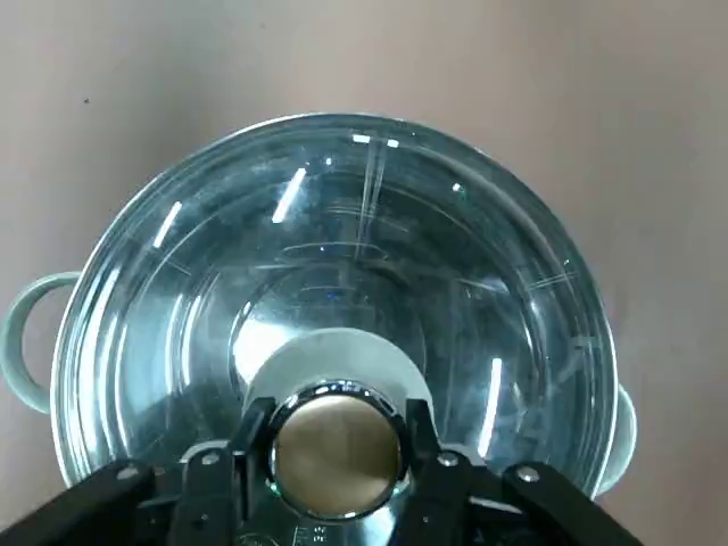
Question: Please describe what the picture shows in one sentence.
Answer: A black gripper is positioned at the knob of a transparent glass lid resting on a two-handled pot, which stands on a plain brownish surface.

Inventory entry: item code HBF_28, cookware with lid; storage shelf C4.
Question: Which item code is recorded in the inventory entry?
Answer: Item code HBF_28

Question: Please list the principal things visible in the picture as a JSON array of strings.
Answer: ["pot", "glass lid", "lid knob", "pot handles", "black gripper", "flat surface"]

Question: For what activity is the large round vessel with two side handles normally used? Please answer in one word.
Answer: Cooking

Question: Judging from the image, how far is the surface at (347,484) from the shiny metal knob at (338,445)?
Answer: 1.2 cm.

